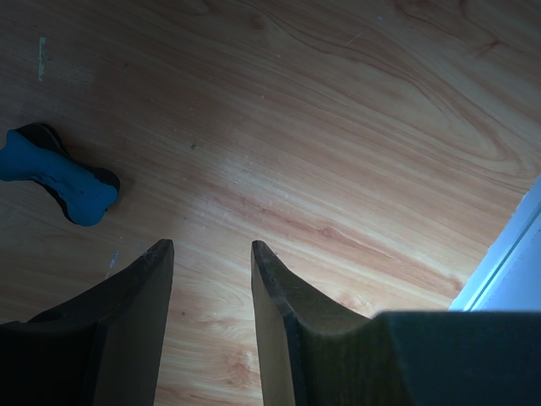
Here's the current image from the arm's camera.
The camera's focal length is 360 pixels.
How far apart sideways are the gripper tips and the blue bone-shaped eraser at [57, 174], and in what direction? Left: 9.9 cm
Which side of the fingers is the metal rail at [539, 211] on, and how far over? Right: 28.8 cm
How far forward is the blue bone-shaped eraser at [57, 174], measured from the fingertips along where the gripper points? About 7.6 cm
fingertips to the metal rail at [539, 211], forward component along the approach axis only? About 12.2 cm
